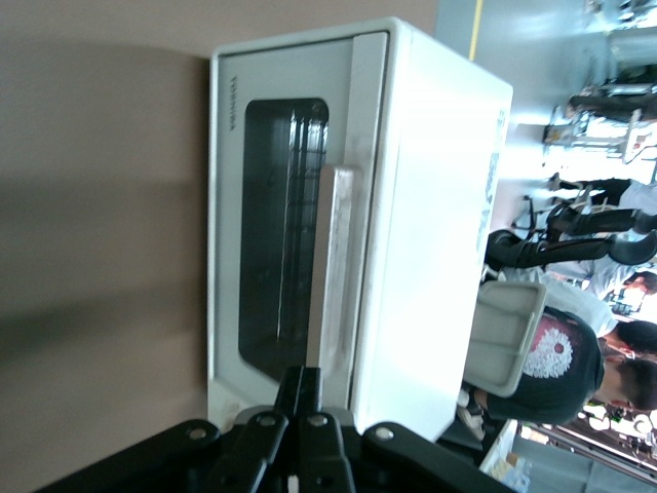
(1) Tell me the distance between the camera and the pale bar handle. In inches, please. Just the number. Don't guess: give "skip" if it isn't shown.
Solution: 9.5
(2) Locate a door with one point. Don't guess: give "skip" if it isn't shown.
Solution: (282, 236)
